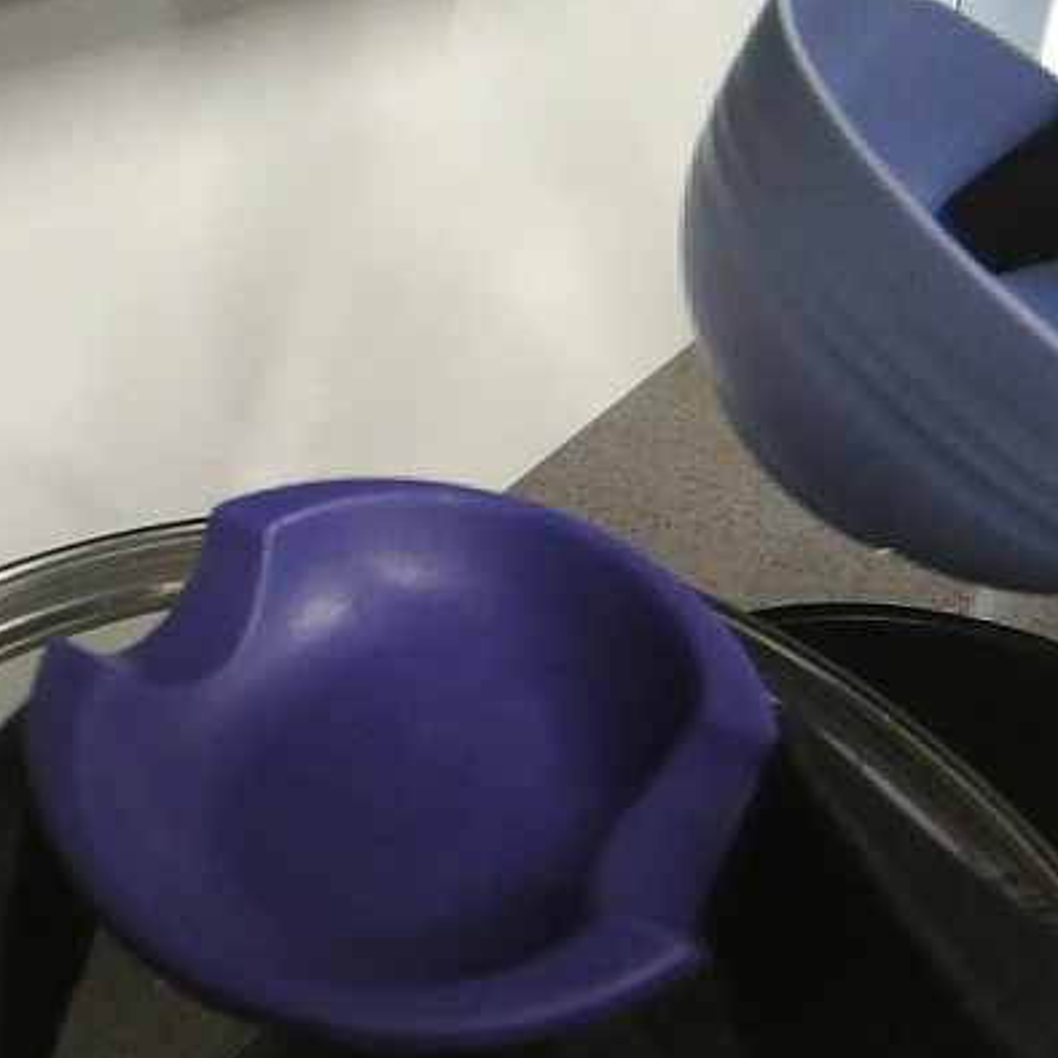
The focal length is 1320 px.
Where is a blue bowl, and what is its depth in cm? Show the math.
Pixel: (412, 788)
Edges: (53, 647), (719, 866)
Size in the image = sqrt((719 - 53)**2 + (866 - 647)**2) = 701 px
True size ~ 5.6 cm
Distance from the camera = focal length * true size / size in the image = 1320 * 5.6 / 701 = 10.5 cm
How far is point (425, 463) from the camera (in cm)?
56.9
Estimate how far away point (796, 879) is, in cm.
10.7
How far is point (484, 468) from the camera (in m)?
0.615
